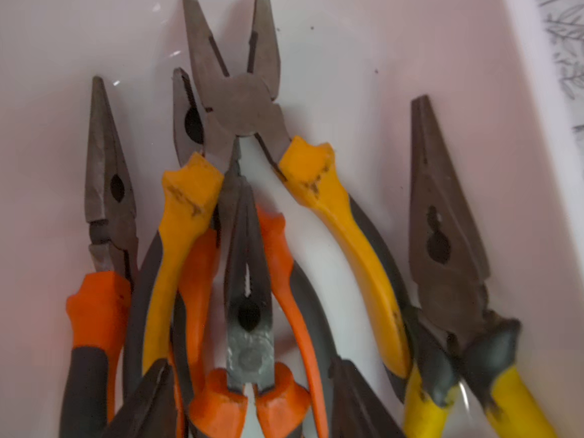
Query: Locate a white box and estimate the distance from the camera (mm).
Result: (523, 75), 71 millimetres
